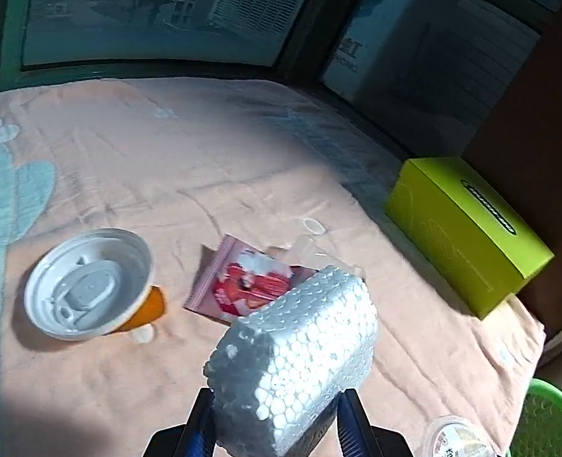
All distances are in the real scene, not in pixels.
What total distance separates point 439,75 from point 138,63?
696mm

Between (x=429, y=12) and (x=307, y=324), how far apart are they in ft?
3.381

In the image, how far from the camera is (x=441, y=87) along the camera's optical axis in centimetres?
85.8

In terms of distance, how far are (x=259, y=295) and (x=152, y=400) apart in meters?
0.117

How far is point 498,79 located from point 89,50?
0.838 metres

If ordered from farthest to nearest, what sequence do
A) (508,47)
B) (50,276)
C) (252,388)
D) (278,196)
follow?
(508,47), (278,196), (50,276), (252,388)

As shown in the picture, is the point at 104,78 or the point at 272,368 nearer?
the point at 272,368

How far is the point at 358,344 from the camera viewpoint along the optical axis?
4.45 inches

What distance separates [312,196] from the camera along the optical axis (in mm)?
466

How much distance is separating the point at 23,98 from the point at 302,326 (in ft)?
1.741

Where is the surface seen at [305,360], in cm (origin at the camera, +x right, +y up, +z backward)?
(0.7, -3.5, -9.7)

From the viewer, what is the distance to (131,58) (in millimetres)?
609

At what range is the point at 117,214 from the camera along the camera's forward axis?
0.318m

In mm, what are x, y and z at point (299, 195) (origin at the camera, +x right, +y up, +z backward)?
(22, 40, -456)

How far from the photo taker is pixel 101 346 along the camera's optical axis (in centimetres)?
22.2

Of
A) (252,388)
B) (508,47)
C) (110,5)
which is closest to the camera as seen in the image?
(252,388)

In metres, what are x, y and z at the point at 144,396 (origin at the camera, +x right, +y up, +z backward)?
(-0.085, -0.101, -0.207)

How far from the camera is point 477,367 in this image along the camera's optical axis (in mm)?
340

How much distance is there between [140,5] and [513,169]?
64.4cm

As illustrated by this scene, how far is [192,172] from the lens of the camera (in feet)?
1.360

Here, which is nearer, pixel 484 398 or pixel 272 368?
pixel 272 368

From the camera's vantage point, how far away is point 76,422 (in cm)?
17.7

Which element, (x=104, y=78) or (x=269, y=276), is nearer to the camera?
(x=269, y=276)
